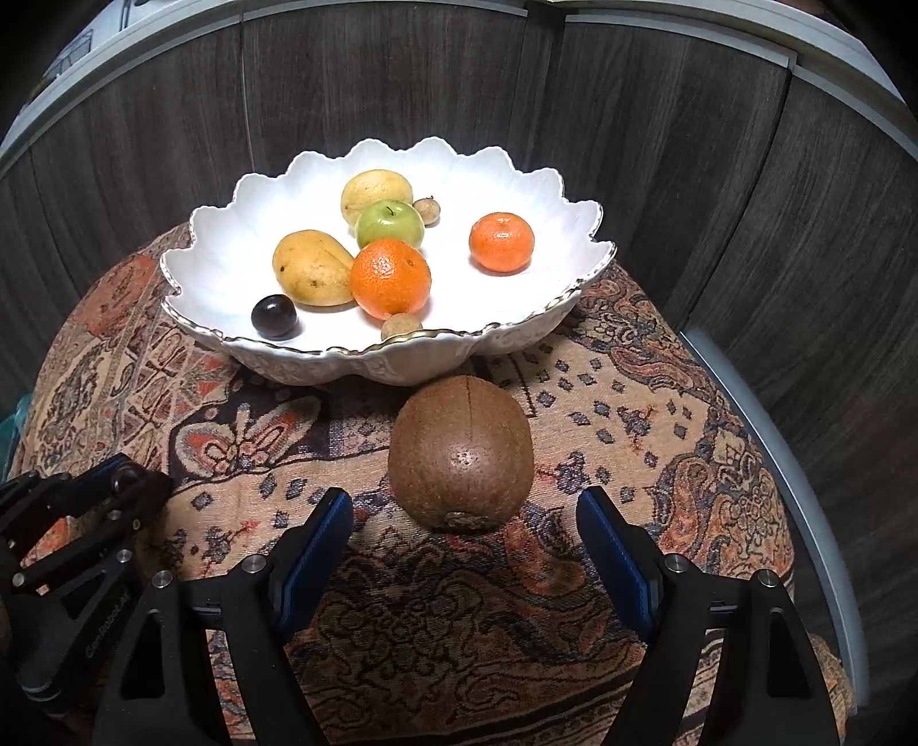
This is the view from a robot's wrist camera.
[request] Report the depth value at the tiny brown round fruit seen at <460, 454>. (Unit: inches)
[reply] About 4.5 in
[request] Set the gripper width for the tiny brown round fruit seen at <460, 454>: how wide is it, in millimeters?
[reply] About 52 mm
